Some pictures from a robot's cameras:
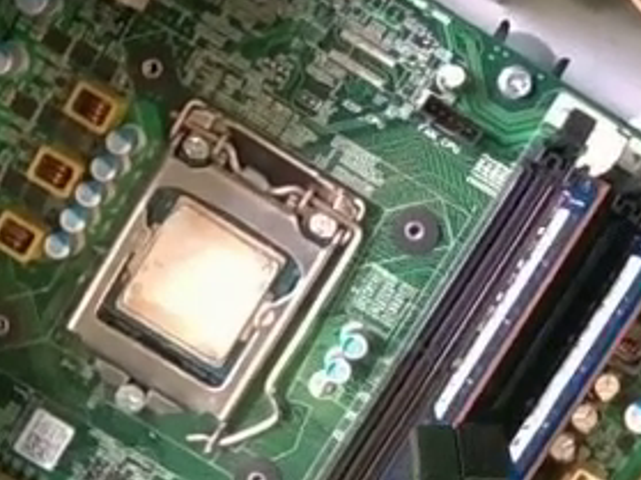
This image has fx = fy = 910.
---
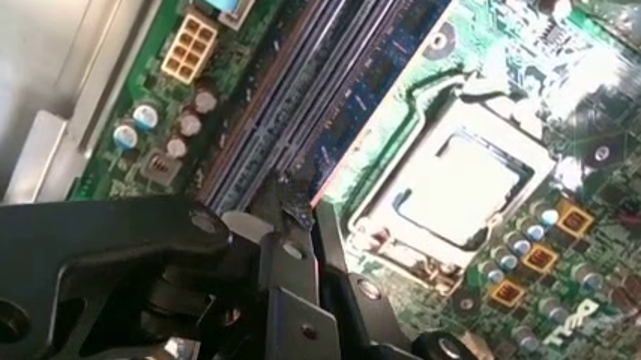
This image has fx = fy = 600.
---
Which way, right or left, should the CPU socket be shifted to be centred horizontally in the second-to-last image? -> right
